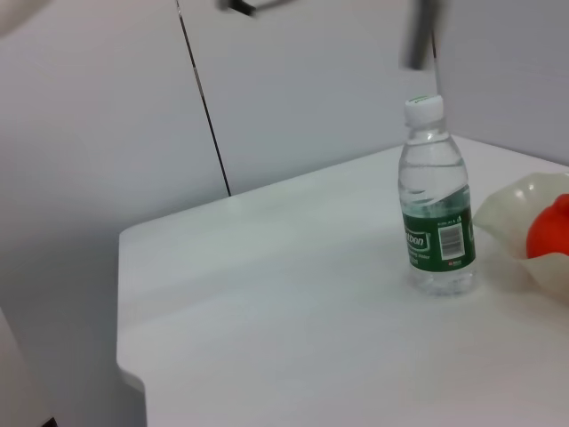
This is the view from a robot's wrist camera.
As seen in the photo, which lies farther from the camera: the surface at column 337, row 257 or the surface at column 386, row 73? The surface at column 386, row 73
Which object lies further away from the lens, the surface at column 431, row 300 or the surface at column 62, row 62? The surface at column 62, row 62
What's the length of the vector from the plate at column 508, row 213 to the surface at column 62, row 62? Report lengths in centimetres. About 64.2cm
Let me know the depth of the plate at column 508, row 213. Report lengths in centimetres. About 53.1cm
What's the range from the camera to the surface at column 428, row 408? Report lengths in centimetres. About 37.0cm
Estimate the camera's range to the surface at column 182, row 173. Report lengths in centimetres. About 89.0cm
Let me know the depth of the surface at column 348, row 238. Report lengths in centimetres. About 65.0cm
